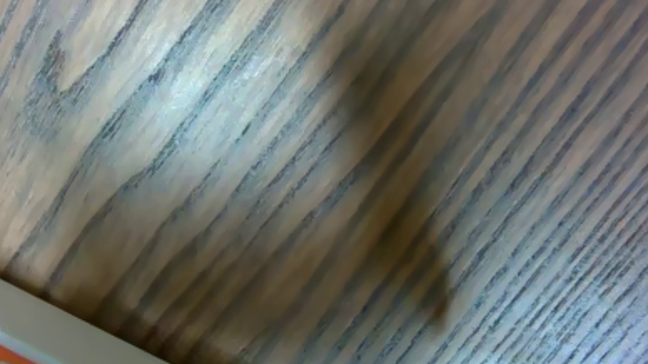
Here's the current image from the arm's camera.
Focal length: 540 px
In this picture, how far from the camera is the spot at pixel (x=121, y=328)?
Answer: The spot at pixel (x=121, y=328) sits about 11.8 centimeters away.
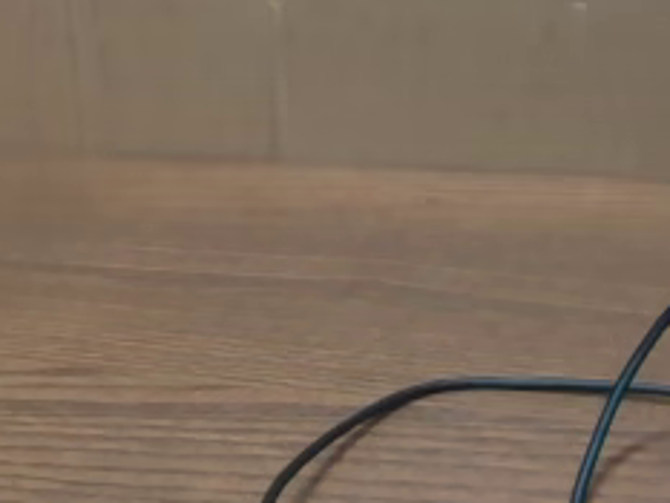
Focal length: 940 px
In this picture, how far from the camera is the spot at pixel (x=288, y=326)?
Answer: The spot at pixel (x=288, y=326) sits about 47.1 centimeters away.
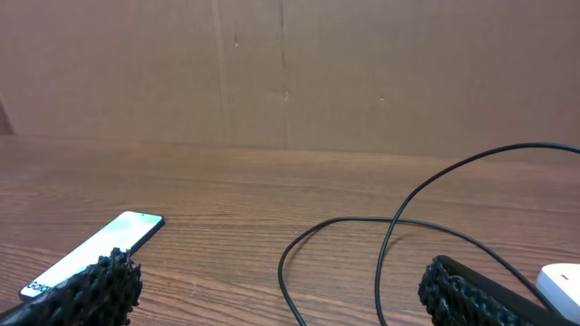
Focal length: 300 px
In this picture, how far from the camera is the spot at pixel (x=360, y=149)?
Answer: The spot at pixel (x=360, y=149) sits about 61.9 centimeters away.
